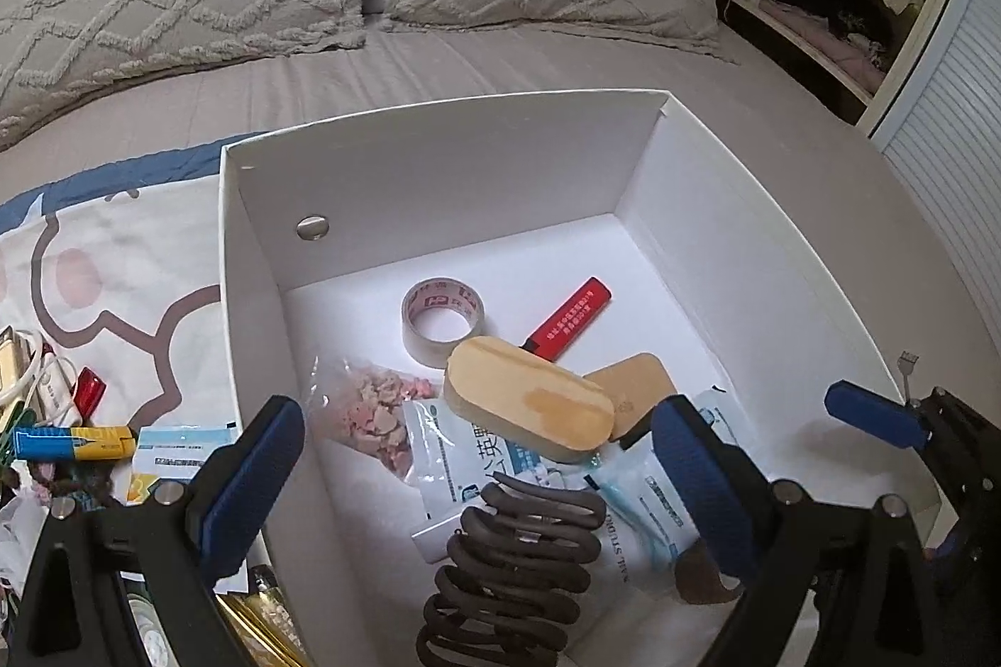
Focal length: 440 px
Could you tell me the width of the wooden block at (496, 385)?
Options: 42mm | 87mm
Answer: 42mm
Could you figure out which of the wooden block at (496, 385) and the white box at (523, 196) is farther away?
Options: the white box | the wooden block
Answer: the white box
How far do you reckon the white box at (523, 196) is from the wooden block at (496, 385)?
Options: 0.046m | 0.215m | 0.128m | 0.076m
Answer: 0.128m
